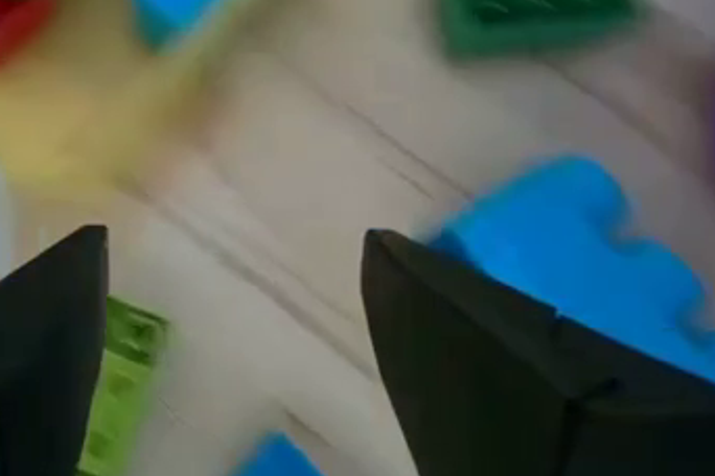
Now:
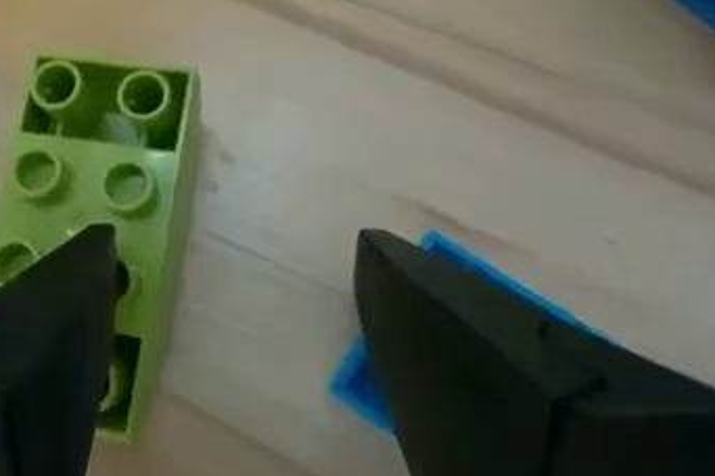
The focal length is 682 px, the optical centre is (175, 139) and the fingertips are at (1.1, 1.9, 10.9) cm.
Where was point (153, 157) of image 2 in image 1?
[137, 368]
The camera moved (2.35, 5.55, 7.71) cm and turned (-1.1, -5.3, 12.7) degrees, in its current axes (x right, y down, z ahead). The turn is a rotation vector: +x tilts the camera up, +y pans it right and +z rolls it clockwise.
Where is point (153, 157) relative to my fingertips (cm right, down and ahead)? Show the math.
In image 1: (137, 368)
Lens distortion: small
Without the rotation = (137, 368) rotated by (1.1, 5.3, -12.7) degrees = (249, 350)
Shift in y = 350 − 157 = 193 px
Pixels from centre = 350 − 139 = 211 px
Depth = (focal length × move down − pixels from centre × move ahead) ÷ shift = (682 × 5.55 − 211 × 7.71) ÷ 193 = (3785.1 − 1626.81) ÷ 193 = 2158.29 ÷ 193 = 11.2 cm
Right of the camera = (x − centre x) × depth ÷ focal length = (153 − 175) × 11.2 ÷ 682 = -0.4 cm
Down from the camera = (y − centre y) × depth ÷ focal length = (157 − 139) × 11.2 ÷ 682 = 0.3 cm
Offset = (right, down, depth) − fingertips = (-0.4, 0.3, 11.2) − (1.1, 1.9, 10.9) = (-1.5, -1.6, 0.3) cm
Would the fingertips close on that exact spot? maybe
